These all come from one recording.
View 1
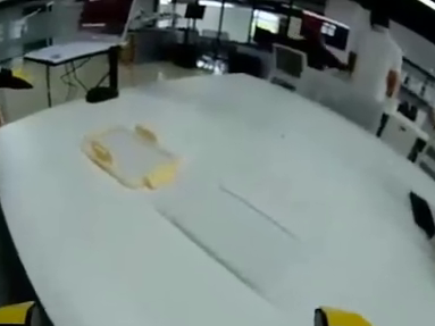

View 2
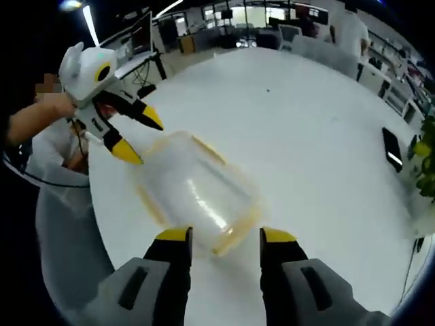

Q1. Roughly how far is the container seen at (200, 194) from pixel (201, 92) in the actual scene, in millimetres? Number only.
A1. 342

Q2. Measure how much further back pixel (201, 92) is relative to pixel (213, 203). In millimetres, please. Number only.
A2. 198

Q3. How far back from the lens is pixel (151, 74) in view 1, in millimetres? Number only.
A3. 3774

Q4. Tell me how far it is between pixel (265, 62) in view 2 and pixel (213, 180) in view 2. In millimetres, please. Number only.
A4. 628

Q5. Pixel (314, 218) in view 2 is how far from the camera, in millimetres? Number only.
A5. 180

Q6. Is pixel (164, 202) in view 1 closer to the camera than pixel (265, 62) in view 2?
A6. Yes.

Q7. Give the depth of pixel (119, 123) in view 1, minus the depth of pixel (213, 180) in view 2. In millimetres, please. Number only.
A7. 259

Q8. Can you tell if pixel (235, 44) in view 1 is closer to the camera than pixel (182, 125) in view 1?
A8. No.

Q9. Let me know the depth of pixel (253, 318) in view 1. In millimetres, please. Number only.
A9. 205

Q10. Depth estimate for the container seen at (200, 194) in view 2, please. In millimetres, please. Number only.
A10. 233

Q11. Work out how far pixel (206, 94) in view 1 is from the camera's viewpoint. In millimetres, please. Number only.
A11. 770

